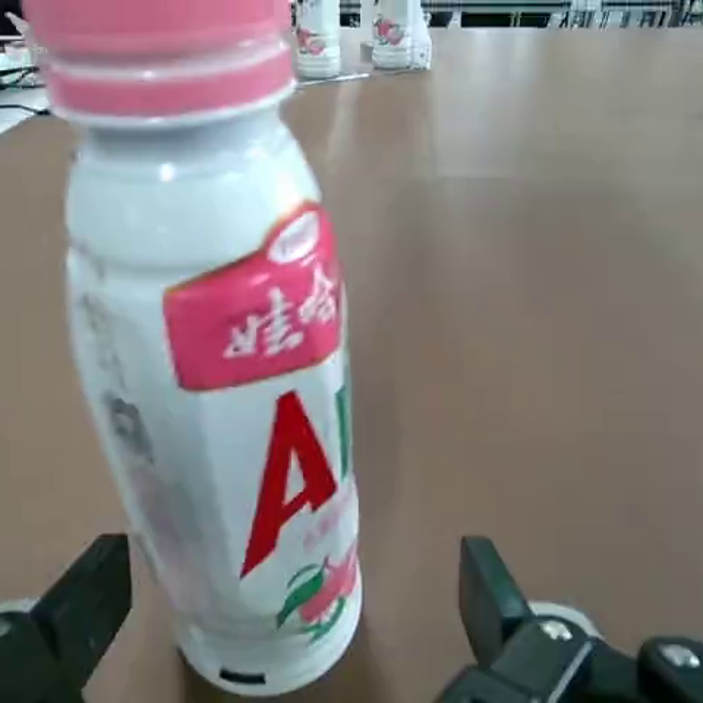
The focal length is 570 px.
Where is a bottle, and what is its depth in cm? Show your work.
Position in the image: (312, 37)
Endpoints: (296, 39), (337, 39)
Apparent span = 337 - 296 = 41 px
Physical span ~ 5.7 cm
Depth = focal length * physical span / apparent span = 570 * 5.7 / 41 = 79.2 cm
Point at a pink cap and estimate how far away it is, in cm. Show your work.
Position in the image: (126, 57)
Endpoints: (49, 58), (290, 58)
Apparent span = 290 - 49 = 241 px
Physical span ~ 3.5 cm
Depth = focal length * physical span / apparent span = 570 * 3.5 / 241 = 8.3 cm
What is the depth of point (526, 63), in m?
0.86
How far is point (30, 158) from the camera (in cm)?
59.5
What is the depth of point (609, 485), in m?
0.25
